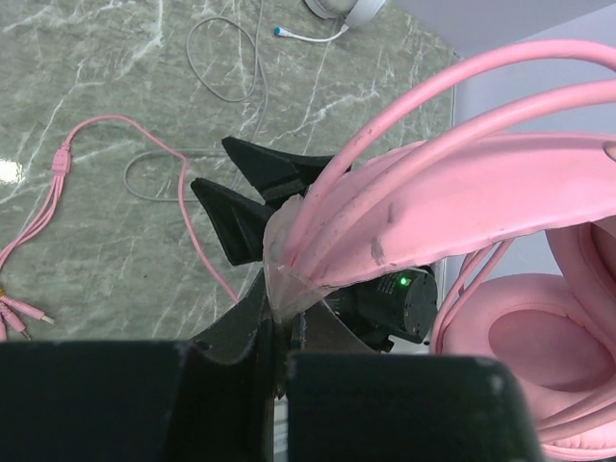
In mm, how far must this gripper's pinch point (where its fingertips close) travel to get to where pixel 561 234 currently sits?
129

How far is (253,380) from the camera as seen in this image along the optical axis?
0.190ft

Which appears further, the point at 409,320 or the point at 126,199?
the point at 126,199

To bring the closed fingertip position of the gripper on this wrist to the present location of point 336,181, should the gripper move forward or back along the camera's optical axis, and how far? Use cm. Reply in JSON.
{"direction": "back", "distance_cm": 4.1}

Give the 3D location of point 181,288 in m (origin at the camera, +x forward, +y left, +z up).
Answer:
(0.475, 0.158, -0.069)

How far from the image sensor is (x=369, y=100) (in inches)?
26.98

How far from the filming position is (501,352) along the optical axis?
201 mm

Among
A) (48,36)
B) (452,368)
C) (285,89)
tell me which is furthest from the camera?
(285,89)

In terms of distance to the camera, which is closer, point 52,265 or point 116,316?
point 52,265

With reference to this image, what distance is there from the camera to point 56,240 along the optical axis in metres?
0.393

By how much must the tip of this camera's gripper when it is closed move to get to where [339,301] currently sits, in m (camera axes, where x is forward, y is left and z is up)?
(0.225, -0.038, -0.050)

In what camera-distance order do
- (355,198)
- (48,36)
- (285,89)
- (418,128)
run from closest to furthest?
(355,198), (48,36), (285,89), (418,128)

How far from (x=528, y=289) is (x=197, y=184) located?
0.241 m

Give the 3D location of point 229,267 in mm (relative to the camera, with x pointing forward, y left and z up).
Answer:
(515, 105, -46)

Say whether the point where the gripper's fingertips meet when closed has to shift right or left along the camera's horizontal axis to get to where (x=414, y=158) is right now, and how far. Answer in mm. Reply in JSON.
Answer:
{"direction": "right", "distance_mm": 32}

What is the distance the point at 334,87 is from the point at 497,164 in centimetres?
57.2

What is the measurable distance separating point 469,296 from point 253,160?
0.743 ft

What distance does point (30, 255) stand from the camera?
37.9 cm

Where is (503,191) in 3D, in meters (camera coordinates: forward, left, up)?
(0.101, -0.053, 0.011)

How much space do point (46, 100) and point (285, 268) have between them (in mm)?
411

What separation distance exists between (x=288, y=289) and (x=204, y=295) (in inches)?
16.33

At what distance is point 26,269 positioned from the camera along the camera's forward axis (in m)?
0.377

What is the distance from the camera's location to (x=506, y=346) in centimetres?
20.2

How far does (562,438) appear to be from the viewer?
0.563 feet

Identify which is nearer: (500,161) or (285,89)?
(500,161)

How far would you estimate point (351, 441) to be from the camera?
0.093 feet
